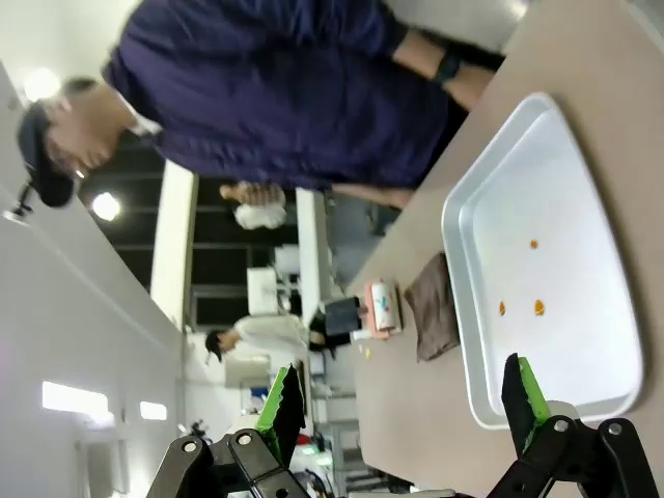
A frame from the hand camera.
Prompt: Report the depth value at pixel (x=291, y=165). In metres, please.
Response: 0.710 m.

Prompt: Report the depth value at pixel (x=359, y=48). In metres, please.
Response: 0.543 m.

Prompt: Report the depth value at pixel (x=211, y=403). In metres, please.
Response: 5.902 m.

